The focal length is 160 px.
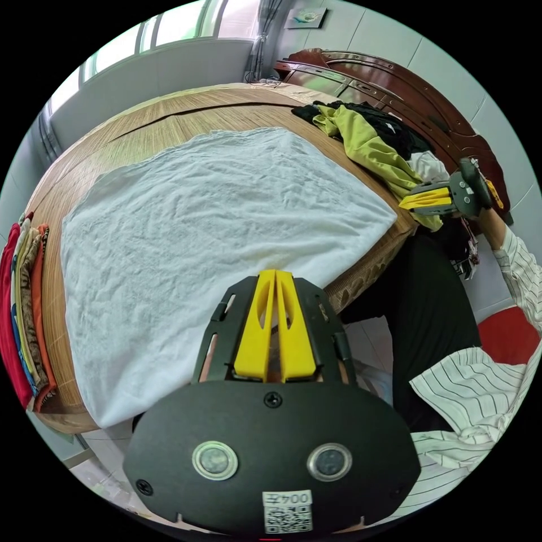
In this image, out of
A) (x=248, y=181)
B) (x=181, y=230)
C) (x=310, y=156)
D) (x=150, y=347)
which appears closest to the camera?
(x=150, y=347)

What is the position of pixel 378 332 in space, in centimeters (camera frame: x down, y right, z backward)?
(42.9, 80.5, -99.7)

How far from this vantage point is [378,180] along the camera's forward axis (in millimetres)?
423

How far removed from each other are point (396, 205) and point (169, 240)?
24.24 inches

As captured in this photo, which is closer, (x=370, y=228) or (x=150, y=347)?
(x=150, y=347)

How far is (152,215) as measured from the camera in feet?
0.741

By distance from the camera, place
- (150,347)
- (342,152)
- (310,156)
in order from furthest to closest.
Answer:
(342,152) > (310,156) > (150,347)

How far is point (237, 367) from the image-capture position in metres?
0.061

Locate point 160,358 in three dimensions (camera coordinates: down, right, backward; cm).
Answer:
(11.1, -15.0, -16.3)

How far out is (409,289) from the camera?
1.151 ft

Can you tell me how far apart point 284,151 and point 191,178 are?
24.7 centimetres

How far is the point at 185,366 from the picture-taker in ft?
0.523

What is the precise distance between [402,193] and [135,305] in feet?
2.350

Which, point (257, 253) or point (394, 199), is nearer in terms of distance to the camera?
point (257, 253)

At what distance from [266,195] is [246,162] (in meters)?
0.119

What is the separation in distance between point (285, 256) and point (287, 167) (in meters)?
0.230

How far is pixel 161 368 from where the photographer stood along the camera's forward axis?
0.157 m

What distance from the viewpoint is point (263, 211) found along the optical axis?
0.868ft

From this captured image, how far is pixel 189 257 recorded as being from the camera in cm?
21.7

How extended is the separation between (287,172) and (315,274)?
0.243 m

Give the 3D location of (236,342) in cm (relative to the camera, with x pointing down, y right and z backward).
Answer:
(3.2, -1.7, -7.1)

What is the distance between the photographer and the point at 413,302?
32.8 centimetres

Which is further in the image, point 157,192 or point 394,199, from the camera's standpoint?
point 394,199
